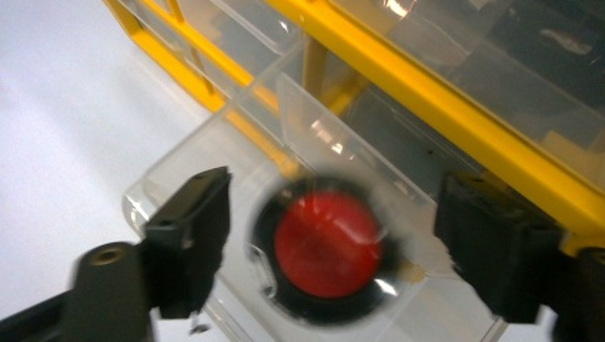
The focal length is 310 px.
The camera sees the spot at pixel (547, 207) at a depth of 9.8 centimetres.
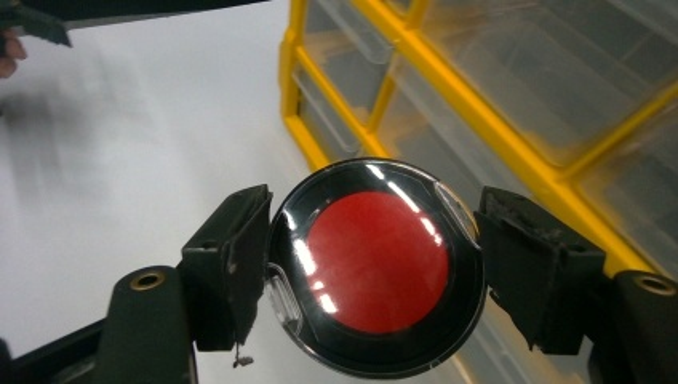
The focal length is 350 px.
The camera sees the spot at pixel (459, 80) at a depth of 19.2 centimetres.
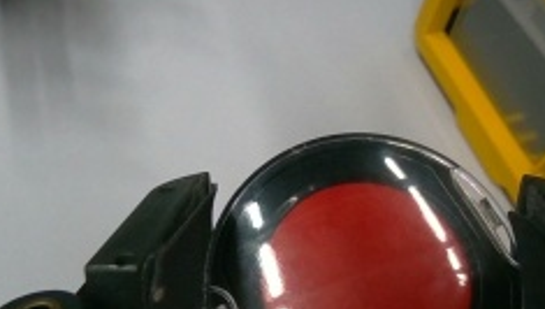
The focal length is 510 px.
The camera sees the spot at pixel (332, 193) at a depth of 8.6 centimetres.
